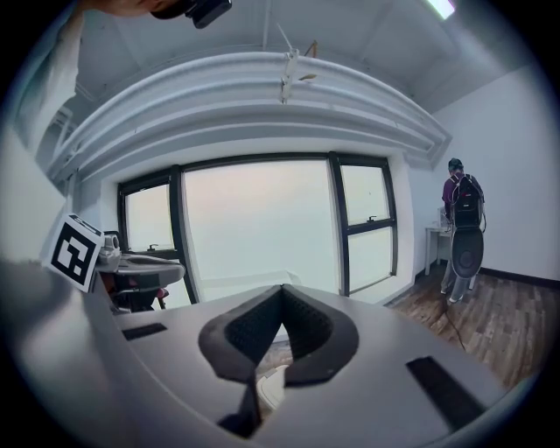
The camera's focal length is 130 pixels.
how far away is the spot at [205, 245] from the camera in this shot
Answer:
124.8 centimetres
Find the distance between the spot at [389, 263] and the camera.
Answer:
158.5 centimetres
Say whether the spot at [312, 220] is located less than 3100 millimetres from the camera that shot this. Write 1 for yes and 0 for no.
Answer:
1
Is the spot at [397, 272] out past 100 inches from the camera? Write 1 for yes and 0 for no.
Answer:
0
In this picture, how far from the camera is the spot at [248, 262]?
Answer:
130.6 centimetres
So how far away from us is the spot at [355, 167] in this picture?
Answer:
145.3 centimetres
